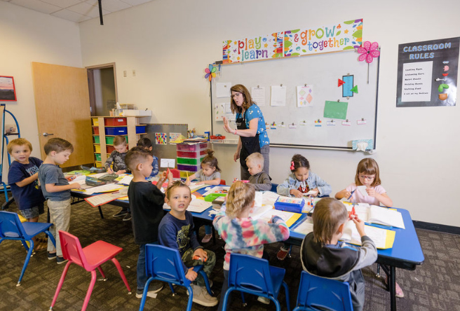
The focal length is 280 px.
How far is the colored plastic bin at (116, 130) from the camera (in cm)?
482.0
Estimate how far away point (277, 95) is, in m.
3.664
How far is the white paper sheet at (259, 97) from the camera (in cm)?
379.9
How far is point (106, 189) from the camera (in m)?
2.510
